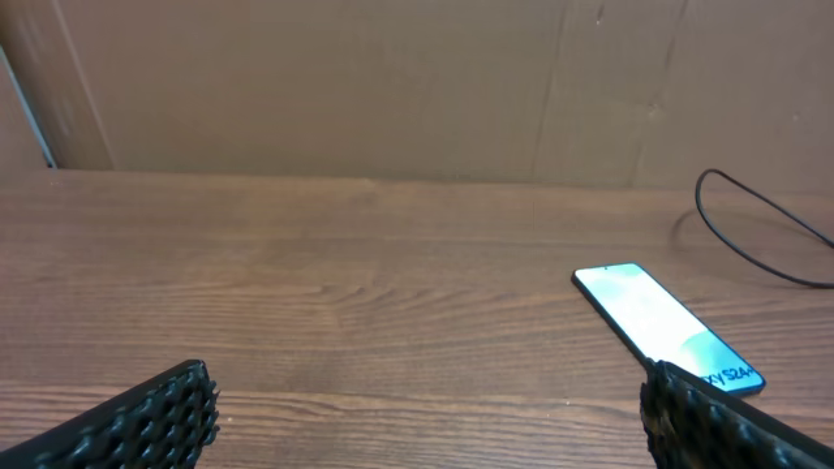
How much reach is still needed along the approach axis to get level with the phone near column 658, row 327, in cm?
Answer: Still 21.5 cm.
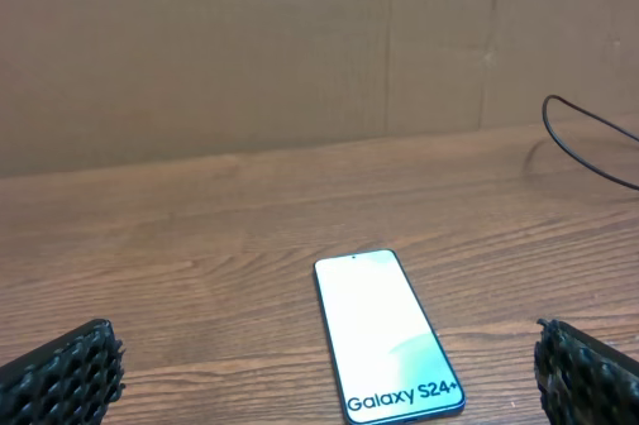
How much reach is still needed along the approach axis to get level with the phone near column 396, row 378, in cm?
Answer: Still 11.5 cm.
